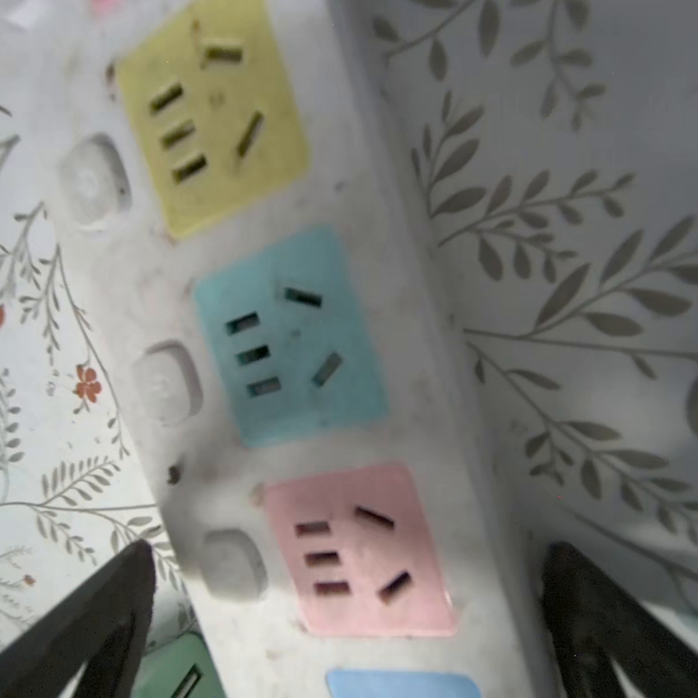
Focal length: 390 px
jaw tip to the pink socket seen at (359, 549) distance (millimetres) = 22
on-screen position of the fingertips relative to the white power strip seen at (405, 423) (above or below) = below
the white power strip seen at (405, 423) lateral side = right
